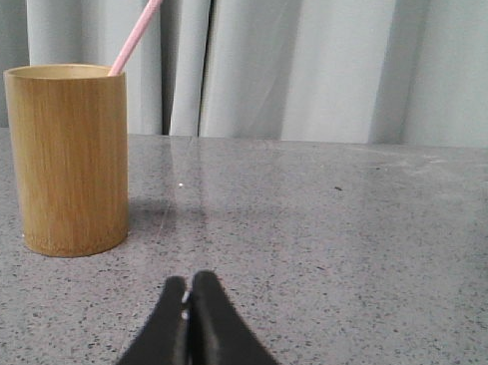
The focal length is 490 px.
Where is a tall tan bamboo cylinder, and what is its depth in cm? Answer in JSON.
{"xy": [67, 108], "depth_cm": 31.6}
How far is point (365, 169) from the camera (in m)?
0.567
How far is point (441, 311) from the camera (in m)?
0.301
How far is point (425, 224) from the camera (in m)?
0.424
